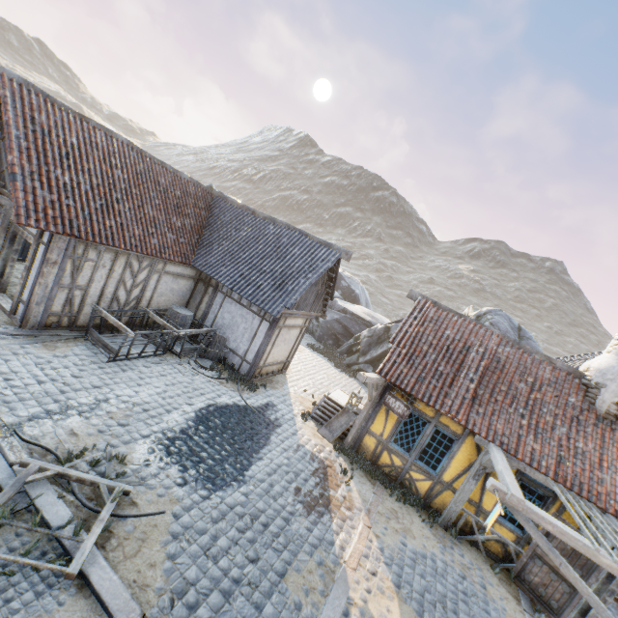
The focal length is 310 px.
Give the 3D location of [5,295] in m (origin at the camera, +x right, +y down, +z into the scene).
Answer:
(-9.16, -0.39, 9.32)

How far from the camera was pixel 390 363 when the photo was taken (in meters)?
9.91

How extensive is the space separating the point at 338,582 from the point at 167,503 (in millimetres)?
3545

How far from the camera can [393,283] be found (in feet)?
228

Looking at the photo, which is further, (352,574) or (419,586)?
(419,586)

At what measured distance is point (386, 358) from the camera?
1000cm

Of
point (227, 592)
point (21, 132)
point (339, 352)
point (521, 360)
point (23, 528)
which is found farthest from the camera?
point (339, 352)

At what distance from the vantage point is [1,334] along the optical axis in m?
7.82

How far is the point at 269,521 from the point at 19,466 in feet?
14.9

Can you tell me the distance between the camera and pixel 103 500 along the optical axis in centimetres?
514

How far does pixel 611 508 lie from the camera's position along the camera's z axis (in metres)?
7.43

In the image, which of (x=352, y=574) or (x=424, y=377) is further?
(x=424, y=377)

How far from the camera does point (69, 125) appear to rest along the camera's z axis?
9.07 meters

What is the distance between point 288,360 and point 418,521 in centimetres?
762

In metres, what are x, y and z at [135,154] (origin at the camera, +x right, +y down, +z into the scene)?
(-6.24, -5.58, 11.12)

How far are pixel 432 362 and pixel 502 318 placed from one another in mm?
10651

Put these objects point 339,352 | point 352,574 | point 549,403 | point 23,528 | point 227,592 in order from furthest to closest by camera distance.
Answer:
point 339,352 > point 549,403 > point 352,574 > point 227,592 > point 23,528

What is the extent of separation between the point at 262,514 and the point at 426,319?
797 centimetres

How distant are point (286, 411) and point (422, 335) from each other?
5.46 metres

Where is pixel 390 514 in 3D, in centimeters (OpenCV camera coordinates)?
(222, 559, 842)

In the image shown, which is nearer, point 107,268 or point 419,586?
point 419,586

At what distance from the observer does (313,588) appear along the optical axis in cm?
552

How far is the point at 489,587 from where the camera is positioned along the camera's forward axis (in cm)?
757
